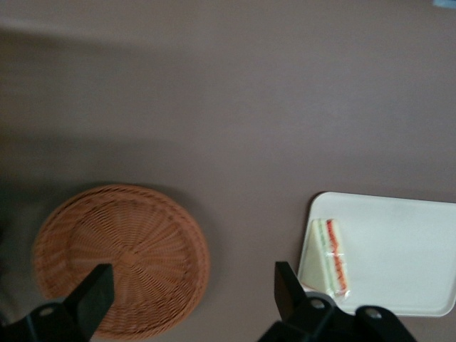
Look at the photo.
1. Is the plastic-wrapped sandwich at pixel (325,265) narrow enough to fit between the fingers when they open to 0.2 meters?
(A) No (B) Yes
B
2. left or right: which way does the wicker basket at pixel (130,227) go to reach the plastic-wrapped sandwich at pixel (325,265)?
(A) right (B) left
A
